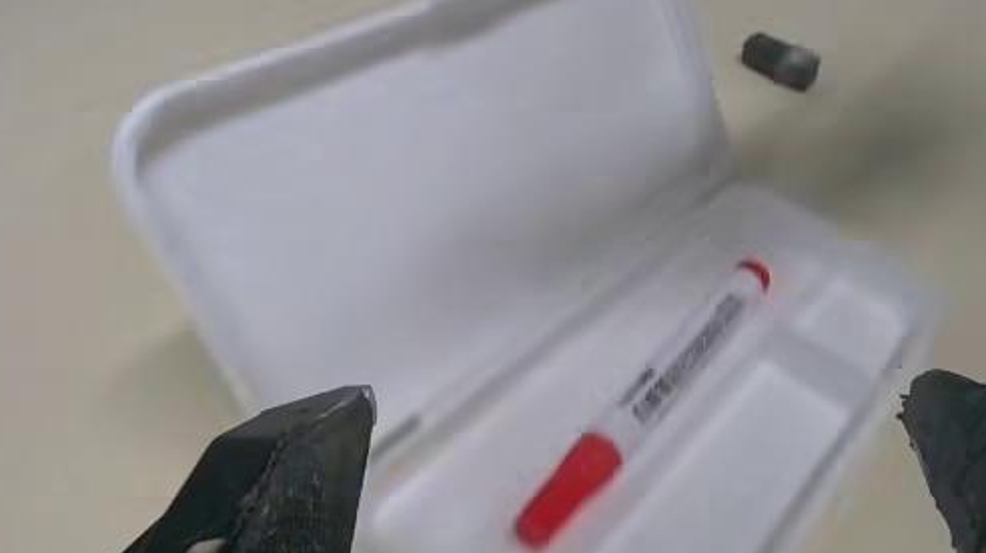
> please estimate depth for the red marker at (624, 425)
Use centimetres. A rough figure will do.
21 centimetres.
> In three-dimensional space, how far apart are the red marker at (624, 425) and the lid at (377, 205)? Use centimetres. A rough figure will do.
8 centimetres.
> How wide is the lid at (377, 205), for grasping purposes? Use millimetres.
92 millimetres.
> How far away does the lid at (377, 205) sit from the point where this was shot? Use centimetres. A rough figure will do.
19 centimetres.
